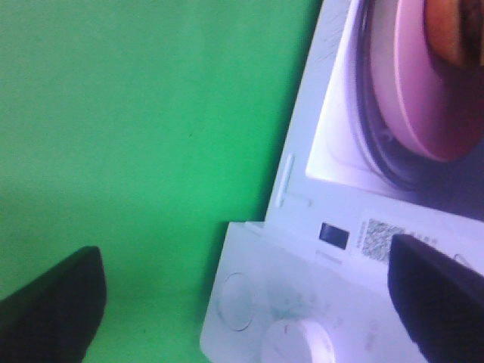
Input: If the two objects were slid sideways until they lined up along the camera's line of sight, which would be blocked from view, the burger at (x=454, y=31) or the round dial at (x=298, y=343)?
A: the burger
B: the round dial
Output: A
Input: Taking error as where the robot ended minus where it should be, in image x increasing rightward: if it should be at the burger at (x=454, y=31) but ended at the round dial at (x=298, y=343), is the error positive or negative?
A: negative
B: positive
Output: A
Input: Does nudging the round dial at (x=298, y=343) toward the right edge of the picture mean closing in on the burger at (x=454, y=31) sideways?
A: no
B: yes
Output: B
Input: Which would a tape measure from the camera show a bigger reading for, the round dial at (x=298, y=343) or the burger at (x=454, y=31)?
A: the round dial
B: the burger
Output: B
